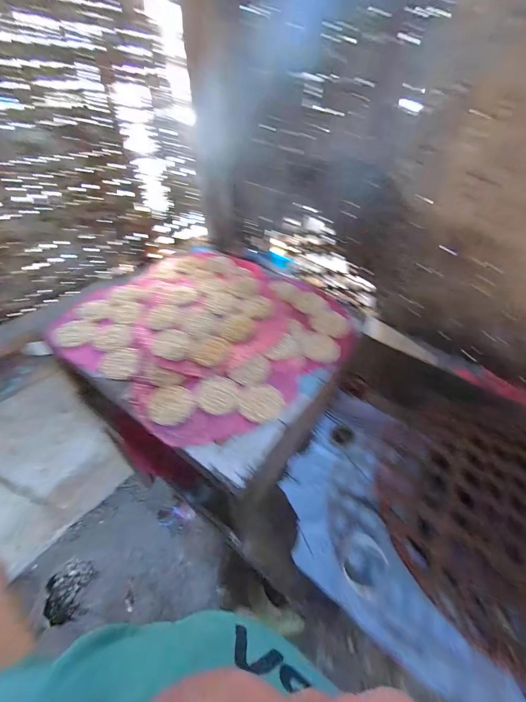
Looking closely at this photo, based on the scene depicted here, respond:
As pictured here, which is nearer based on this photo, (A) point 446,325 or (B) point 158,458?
(A) point 446,325

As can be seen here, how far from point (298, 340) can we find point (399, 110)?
0.56 m

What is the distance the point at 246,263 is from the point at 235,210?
0.35 meters

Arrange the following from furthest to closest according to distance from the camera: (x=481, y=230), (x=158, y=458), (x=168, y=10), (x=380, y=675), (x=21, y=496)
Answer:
(x=158, y=458), (x=21, y=496), (x=168, y=10), (x=481, y=230), (x=380, y=675)

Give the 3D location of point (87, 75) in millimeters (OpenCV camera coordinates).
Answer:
(-436, -685, 723)

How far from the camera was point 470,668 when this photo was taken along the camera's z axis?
461 mm

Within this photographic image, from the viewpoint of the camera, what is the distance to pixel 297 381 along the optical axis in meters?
0.58

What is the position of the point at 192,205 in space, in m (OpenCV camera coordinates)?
(-0.262, -0.544, 1.090)

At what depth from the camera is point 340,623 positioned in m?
0.52

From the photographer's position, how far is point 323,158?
81.5 centimetres

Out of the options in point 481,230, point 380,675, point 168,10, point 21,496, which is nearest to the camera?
point 380,675

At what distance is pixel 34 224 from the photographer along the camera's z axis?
2.627ft

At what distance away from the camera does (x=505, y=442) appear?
1.741ft

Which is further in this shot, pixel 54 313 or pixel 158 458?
pixel 158 458

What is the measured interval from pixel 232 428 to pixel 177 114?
97.1 centimetres

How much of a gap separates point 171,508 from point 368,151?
146.5cm

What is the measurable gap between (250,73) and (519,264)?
0.84 metres

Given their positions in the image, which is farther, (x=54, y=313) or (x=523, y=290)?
(x=54, y=313)

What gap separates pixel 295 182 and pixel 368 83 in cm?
29.4

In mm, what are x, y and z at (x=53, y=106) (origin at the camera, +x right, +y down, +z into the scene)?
(-508, -593, 705)

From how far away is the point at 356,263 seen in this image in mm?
879

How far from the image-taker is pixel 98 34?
697 mm

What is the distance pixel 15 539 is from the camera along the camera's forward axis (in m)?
0.99
